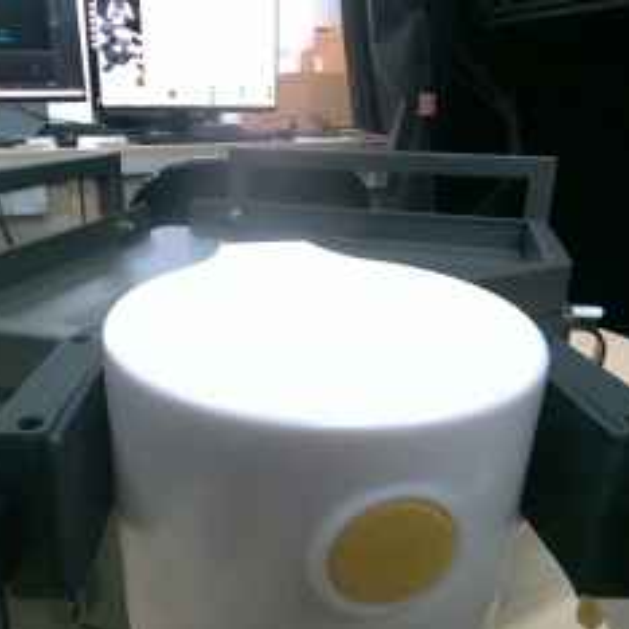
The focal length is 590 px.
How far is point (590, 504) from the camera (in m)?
0.072
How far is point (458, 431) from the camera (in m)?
0.062
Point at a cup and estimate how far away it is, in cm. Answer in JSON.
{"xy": [323, 377], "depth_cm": 6.5}
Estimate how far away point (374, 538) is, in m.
0.063
